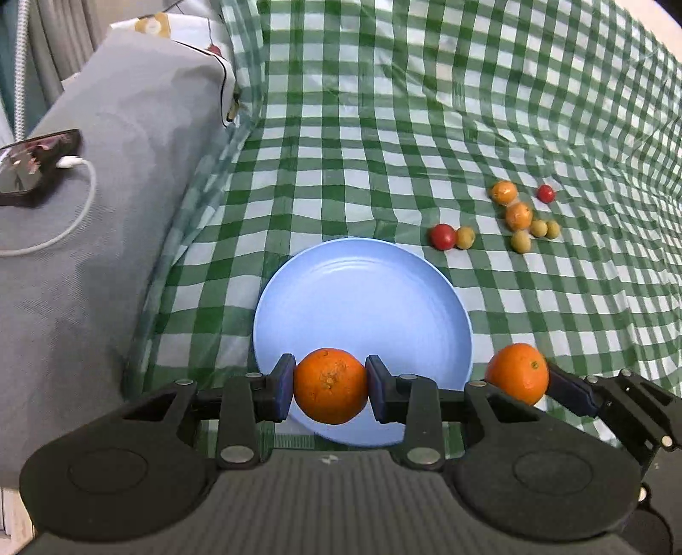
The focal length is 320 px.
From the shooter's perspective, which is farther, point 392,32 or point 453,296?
point 392,32

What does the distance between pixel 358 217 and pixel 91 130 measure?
0.982ft

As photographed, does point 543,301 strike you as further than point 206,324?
Yes

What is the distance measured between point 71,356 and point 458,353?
316 millimetres

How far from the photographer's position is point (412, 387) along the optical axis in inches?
3.73

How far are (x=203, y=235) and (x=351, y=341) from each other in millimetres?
195

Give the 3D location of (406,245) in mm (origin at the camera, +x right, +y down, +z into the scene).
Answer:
(83, -44, 352)

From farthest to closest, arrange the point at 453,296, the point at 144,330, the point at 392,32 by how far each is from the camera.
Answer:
the point at 392,32 > the point at 453,296 > the point at 144,330

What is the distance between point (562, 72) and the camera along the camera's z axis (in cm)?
40.2

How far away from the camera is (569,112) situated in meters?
0.461

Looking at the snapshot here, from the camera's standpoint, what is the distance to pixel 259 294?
283 millimetres

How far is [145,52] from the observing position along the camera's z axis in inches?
10.23

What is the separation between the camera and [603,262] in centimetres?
36.7

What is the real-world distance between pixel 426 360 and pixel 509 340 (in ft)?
0.348

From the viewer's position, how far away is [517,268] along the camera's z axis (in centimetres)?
35.0

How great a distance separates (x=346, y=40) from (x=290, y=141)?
0.704 ft

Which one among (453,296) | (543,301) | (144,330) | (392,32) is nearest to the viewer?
(144,330)

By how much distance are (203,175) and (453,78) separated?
46.2 centimetres

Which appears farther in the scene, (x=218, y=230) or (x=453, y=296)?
(x=218, y=230)

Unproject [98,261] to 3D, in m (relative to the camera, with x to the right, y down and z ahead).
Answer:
(-0.176, -0.017, 0.191)

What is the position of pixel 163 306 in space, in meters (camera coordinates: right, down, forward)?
(-0.162, 0.021, 0.271)

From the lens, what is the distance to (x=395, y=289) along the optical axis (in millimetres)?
309

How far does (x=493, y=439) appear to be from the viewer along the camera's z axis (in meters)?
0.060
